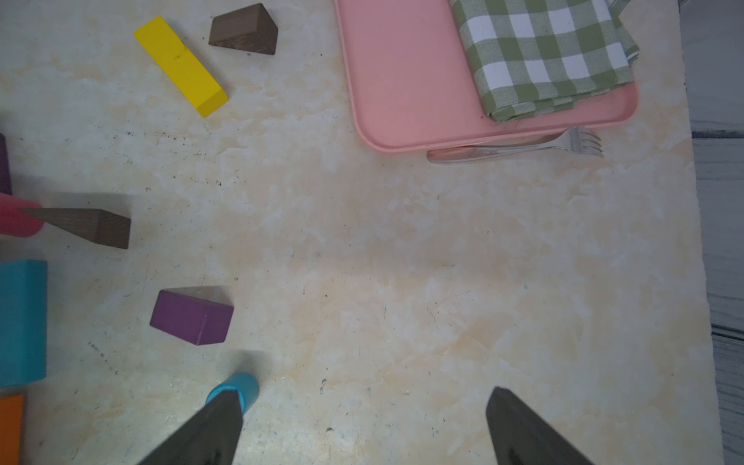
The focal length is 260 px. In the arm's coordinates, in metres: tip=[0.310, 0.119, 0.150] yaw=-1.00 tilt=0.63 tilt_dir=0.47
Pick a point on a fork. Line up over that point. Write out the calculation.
Fork: pixel (579, 141)
Going straight down, the gripper lands at: (356, 334)
Offset right in the picture: about 0.224 m
Offset up in the picture: about 0.178 m
Picture right, in the arm's axes = (cos(yaw), sin(yaw)) = (cos(-1.00), sin(-1.00)) = (0.540, -0.841)
Picture up, in the arm's axes = (-sin(yaw), cos(yaw)) = (0.841, 0.540)
Move = offset right * picture right + offset up * picture up = 0.224 * (0.540, -0.841) + 0.178 * (0.841, 0.540) = (0.271, -0.092) m
Goal = tip + move = (0.310, 0.119) + (0.271, -0.092) = (0.581, 0.027) m
Distance to move = sqrt(0.271^2 + (-0.092)^2) = 0.286 m
Lined up already (within 0.02 m)? 0.286 >= 0.02, so no
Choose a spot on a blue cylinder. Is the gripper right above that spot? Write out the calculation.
Blue cylinder: pixel (233, 381)
Going straight down, the gripper lands at: (356, 334)
Offset right in the picture: about -0.095 m
Offset up in the picture: about -0.030 m
Picture right, in the arm's axes = (cos(yaw), sin(yaw)) = (cos(-1.00), sin(-1.00)) = (0.540, -0.841)
Picture up, in the arm's axes = (-sin(yaw), cos(yaw)) = (0.841, 0.540)
Move = offset right * picture right + offset up * picture up = -0.095 * (0.540, -0.841) + (-0.030) * (0.841, 0.540) = (-0.077, 0.064) m
Goal = tip + move = (0.310, 0.119) + (-0.077, 0.064) = (0.233, 0.183) m
Distance to move = sqrt((-0.077)^2 + 0.064^2) = 0.100 m
Lined up (within 0.02 m)? 0.100 >= 0.02, so no
